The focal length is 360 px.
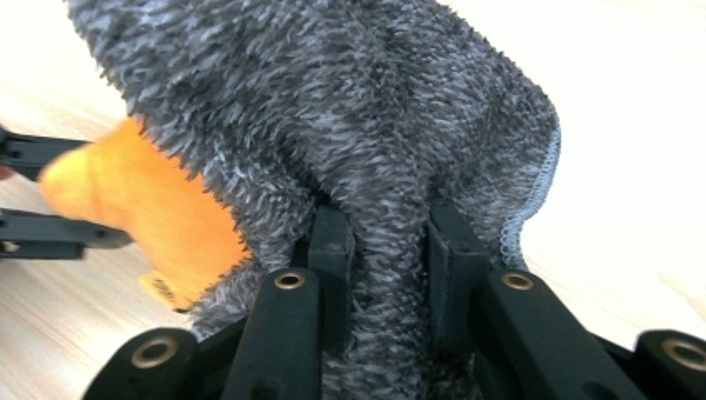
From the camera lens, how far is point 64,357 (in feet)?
0.64

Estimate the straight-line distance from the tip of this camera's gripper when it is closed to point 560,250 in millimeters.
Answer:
123

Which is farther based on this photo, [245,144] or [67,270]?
[67,270]

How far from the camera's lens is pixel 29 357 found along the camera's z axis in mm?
195

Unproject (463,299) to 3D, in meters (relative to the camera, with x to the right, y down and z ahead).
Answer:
(0.023, 0.020, 0.074)

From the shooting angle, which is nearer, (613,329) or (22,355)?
(613,329)

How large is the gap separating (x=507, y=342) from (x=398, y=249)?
3.1cm

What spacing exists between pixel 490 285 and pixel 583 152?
0.561 ft

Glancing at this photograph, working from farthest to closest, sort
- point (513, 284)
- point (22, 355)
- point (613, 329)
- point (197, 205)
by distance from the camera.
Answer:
point (22, 355) → point (613, 329) → point (197, 205) → point (513, 284)

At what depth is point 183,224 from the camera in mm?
94

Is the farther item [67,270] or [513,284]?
[67,270]

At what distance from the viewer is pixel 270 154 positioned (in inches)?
3.25

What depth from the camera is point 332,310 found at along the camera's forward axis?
74 mm

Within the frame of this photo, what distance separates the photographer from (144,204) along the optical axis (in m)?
0.11

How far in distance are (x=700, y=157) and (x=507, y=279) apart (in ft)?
0.66

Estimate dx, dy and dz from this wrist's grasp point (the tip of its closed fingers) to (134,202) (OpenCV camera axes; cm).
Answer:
(-7.7, -0.6, 0.0)

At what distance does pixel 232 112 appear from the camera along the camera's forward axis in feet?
0.25

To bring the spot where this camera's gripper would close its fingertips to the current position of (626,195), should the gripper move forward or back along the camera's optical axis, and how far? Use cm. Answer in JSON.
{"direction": "forward", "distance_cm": 7.7}

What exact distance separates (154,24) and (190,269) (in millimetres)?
60

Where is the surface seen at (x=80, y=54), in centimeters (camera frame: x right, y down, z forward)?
(-19.4, -10.4, 25.6)

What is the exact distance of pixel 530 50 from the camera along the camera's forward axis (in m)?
0.22

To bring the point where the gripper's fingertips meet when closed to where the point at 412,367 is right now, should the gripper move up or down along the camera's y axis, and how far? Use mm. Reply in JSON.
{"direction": "down", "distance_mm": 30}

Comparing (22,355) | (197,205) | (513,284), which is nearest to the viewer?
(513,284)

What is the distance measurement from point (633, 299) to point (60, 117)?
1.167ft

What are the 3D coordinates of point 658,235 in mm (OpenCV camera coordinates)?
(155, 18, 182)

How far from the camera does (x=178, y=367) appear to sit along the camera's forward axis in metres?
0.05
